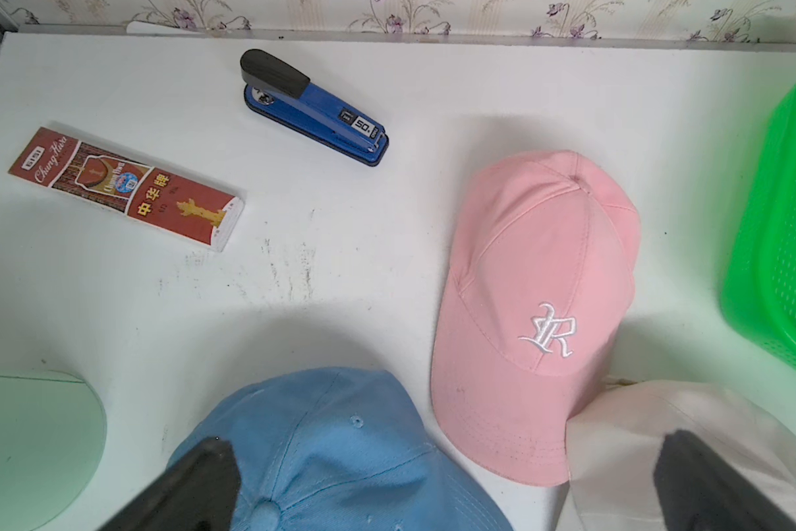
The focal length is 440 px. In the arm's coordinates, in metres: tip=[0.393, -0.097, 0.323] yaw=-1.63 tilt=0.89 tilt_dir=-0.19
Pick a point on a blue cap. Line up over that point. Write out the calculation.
Blue cap: pixel (346, 485)
Going straight down, the gripper lands at: (398, 422)
Gap right in the picture ≈ -0.031 m
Gap up in the picture ≈ -0.031 m
Picture right, in the arm's axes = (cos(yaw), sin(yaw)) = (cos(-1.63), sin(-1.63)) = (-0.059, -0.998)
Picture up, in the arm's axes = (-sin(yaw), cos(yaw)) = (0.998, -0.059)
Move = gap right * picture right + gap up * picture up = -0.031 * (-0.059, -0.998) + (-0.031) * (0.998, -0.059) = (-0.029, 0.033) m
Target = tip + move = (0.393, -0.097) + (-0.029, 0.033) = (0.364, -0.064) m
Length of the move = sqrt((-0.029)^2 + 0.033^2) = 0.044 m
Lined up before moving (within 0.02 m)? 0.044 >= 0.02, so no
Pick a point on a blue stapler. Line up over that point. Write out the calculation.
Blue stapler: pixel (315, 107)
Going straight down, the gripper lands at: (398, 422)
Gap right in the picture ≈ -0.088 m
Gap up in the picture ≈ 0.256 m
Picture right, in the arm's axes = (cos(yaw), sin(yaw)) = (cos(-1.63), sin(-1.63)) = (-0.059, -0.998)
Picture up, in the arm's axes = (-sin(yaw), cos(yaw)) = (0.998, -0.059)
Move = gap right * picture right + gap up * picture up = -0.088 * (-0.059, -0.998) + 0.256 * (0.998, -0.059) = (0.261, 0.073) m
Target = tip + move = (0.393, -0.097) + (0.261, 0.073) = (0.654, -0.024) m
Length of the move = sqrt(0.261^2 + 0.073^2) = 0.271 m
Lined up before moving (within 0.02 m)? 0.271 >= 0.02, so no
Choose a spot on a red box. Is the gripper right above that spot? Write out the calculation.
Red box: pixel (126, 187)
Going straight down, the gripper lands at: (398, 422)
Gap right in the picture ≈ -0.250 m
Gap up in the picture ≈ 0.183 m
Picture right, in the arm's axes = (cos(yaw), sin(yaw)) = (cos(-1.63), sin(-1.63)) = (-0.059, -0.998)
Picture up, in the arm's axes = (-sin(yaw), cos(yaw)) = (0.998, -0.059)
Move = gap right * picture right + gap up * picture up = -0.250 * (-0.059, -0.998) + 0.183 * (0.998, -0.059) = (0.197, 0.239) m
Target = tip + move = (0.393, -0.097) + (0.197, 0.239) = (0.590, 0.142) m
Length of the move = sqrt(0.197^2 + 0.239^2) = 0.310 m
Lined up (within 0.02 m)? 0.310 >= 0.02, so no
